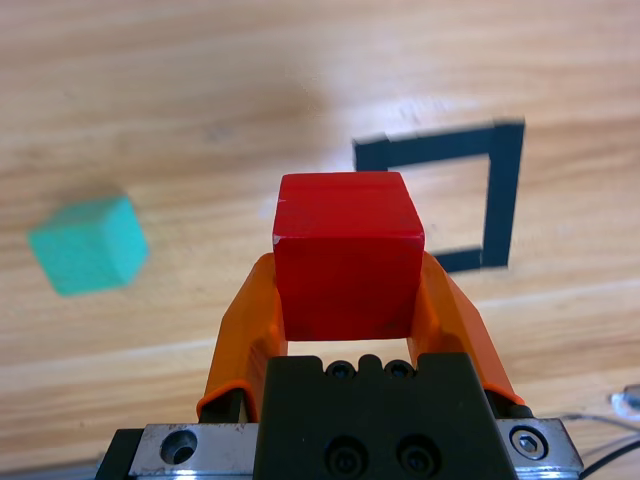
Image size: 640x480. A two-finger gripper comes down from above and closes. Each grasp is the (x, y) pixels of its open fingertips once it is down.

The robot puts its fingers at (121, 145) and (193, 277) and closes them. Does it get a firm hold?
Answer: No

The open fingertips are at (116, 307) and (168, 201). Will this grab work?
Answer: No

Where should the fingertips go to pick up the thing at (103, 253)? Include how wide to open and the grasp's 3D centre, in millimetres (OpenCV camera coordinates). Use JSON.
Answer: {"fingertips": [[64, 178], [142, 287]], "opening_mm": 79, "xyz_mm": [-128, -4, 234]}

